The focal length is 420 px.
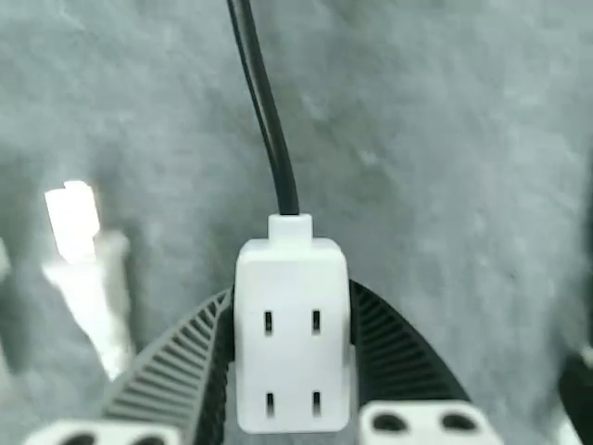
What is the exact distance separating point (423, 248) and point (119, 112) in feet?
0.270

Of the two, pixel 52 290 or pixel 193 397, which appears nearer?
pixel 193 397

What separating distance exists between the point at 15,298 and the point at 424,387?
0.095 metres

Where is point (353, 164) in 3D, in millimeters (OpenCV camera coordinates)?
(16, -13, 104)

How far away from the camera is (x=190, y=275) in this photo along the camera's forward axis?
0.350ft

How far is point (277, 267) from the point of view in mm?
93

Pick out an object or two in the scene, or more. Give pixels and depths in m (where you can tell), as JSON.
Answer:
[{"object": "held socket block", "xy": [292, 344], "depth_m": 0.096}, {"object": "black lead", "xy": [264, 111]}]

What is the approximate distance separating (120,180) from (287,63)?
0.156ft

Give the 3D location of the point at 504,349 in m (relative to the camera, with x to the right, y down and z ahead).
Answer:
(0.061, 0.037, 0.119)

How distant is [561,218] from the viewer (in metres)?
0.109

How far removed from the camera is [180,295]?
10.7 centimetres

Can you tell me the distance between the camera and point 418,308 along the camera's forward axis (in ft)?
0.380

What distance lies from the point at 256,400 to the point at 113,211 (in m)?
0.056

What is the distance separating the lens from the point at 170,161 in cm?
10.1

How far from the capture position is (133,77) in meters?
0.096

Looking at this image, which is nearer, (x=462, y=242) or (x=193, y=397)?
(x=193, y=397)

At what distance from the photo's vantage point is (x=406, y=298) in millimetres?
115
